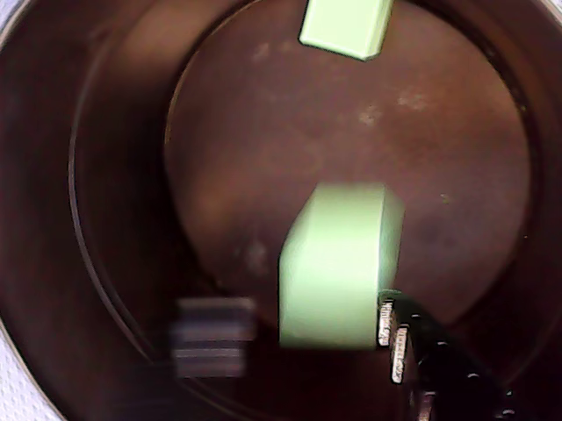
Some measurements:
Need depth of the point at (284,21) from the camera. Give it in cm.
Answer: 18.4
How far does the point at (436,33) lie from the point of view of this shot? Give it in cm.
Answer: 16.7
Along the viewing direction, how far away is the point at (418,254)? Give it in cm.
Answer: 19.8
